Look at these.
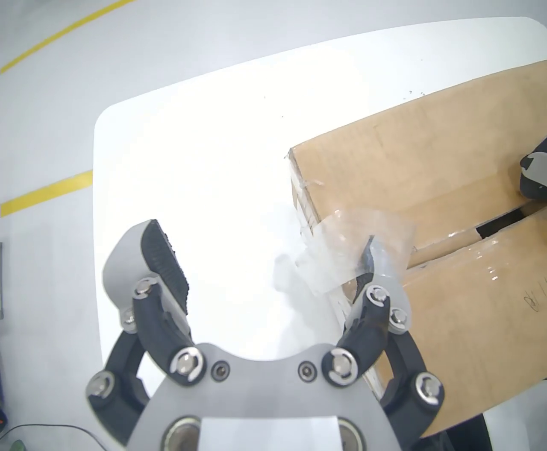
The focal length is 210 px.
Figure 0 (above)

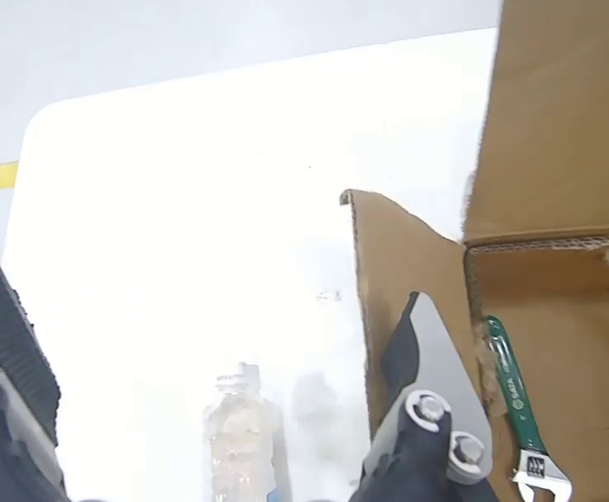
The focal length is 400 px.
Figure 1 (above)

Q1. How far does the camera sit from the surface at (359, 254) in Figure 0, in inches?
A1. about 4.3 in

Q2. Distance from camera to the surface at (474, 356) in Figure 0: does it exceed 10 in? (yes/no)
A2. no

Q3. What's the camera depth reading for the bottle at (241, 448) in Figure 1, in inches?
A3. about 14.0 in

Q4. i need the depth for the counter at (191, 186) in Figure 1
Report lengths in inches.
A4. about 17.5 in

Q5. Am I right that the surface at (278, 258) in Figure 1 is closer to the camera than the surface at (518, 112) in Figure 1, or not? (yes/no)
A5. no

